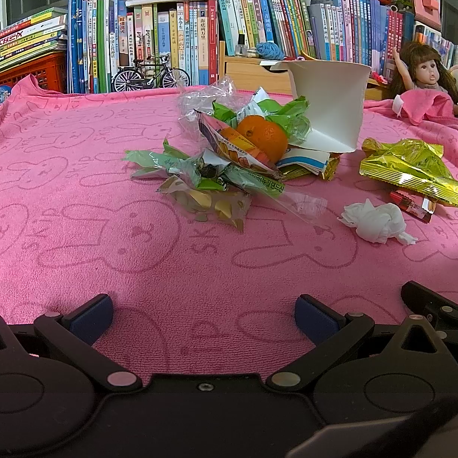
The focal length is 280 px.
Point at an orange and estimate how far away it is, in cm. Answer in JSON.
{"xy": [263, 135], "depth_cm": 24.1}
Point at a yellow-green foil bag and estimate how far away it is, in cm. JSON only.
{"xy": [417, 174], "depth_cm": 19.2}
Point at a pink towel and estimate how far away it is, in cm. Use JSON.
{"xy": [20, 204], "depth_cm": 22.5}
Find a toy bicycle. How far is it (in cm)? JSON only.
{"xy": [151, 75], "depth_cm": 56.2}
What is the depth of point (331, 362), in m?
0.064
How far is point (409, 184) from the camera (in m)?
0.198
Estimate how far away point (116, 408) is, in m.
0.049
